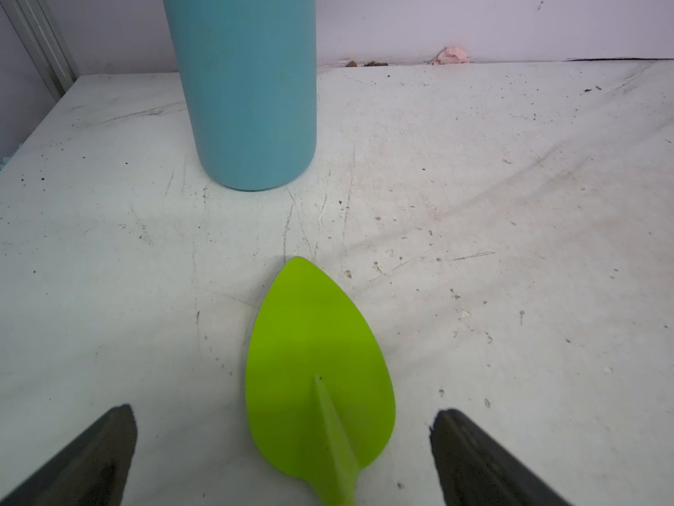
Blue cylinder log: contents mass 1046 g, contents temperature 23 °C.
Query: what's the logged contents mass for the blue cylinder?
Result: The logged contents mass is 1046 g.
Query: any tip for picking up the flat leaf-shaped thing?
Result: Grip gently by the raised central ridge.
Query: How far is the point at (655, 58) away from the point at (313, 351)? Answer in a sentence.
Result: A string stretched from the point at (655, 58) to the point at (313, 351) would measure 20.8 inches.
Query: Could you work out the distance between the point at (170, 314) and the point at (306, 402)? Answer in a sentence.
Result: Measured in 3D, the distance from the point at (170, 314) to the point at (306, 402) is 3.5 inches.
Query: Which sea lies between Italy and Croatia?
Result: The Adriatic Sea
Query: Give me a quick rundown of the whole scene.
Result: A bright green leaf-shaped item lies on a scuffed, speckled white surface, with the lower part of a blue cylindrical object standing behind it. Two dark gripper fingertips show at the bottom corners. A pale wall runs along the back, with a small pinkish lump near its base.
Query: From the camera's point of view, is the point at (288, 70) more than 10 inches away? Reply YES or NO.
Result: NO
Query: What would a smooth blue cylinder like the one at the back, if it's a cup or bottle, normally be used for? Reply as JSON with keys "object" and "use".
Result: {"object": "blue cup or bottle", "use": "holding liquids"}
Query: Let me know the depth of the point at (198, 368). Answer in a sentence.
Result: Seen from the camera, the point at (198, 368) lies at a depth of 6.1 inches.
